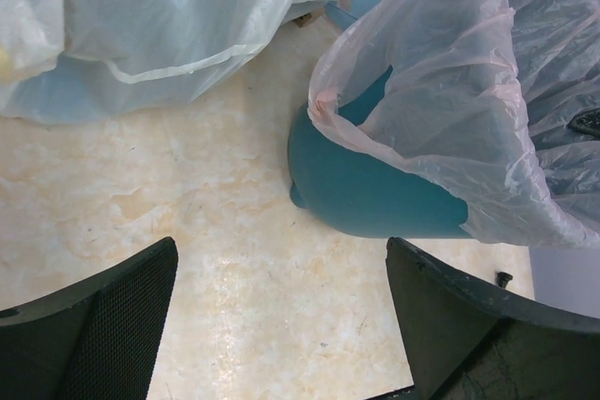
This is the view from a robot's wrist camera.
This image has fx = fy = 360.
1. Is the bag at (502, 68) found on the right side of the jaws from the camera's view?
yes
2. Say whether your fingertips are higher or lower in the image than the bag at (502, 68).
lower
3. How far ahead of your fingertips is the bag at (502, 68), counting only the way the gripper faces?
8.4 cm
